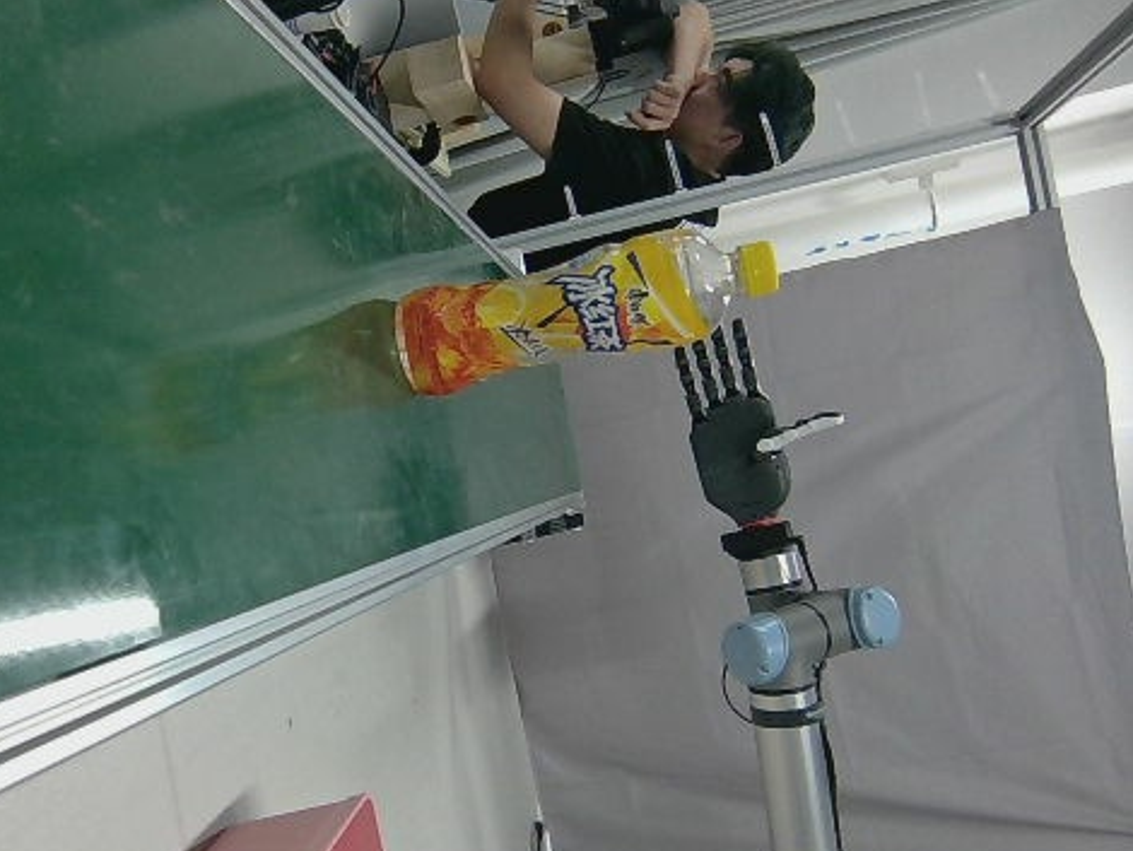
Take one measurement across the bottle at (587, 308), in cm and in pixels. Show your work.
True size ≈ 5.5 cm
Endpoints: (576, 259), (597, 351)
Size in pixels = sqrt((597 - 576)^2 + (351 - 259)^2) = 94 px
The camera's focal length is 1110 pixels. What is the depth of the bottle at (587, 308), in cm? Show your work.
Distance from the camera = focal length * true size / size in pixels = 1110 * 5.5 / 94 = 64.9 cm
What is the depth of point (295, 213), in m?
0.490
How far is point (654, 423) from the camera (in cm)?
168.8
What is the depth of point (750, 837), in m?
1.704
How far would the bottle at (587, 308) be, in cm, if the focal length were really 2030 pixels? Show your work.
Distance from the camera = focal length * true size / size in pixels = 2030 * 5.5 / 94 = 118.8 cm
